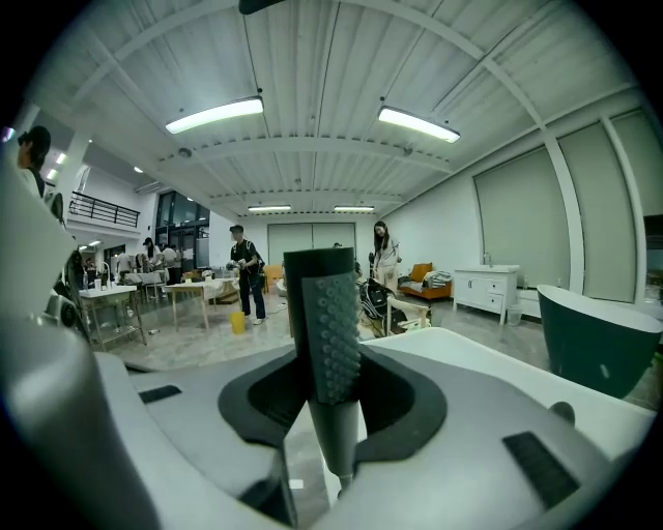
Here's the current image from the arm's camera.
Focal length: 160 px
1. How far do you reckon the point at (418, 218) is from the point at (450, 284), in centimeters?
~201.5 centimeters
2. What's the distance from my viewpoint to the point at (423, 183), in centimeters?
~338.4 centimeters
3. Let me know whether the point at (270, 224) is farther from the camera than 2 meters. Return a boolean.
True
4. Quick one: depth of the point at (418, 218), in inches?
~156.1 inches
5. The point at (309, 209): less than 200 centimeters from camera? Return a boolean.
False
